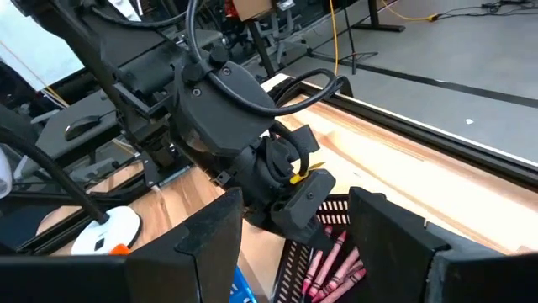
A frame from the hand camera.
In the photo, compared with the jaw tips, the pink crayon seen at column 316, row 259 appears lower.
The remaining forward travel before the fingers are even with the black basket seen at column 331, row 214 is 21.3 cm.
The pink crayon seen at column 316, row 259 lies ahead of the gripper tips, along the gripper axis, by 17.3 cm.
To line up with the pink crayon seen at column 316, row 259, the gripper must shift right.
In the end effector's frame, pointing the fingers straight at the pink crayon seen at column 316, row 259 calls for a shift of 4.2 cm to the right and 18.9 cm down.
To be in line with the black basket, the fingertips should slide 6.5 cm to the right.
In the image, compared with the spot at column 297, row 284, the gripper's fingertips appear higher.
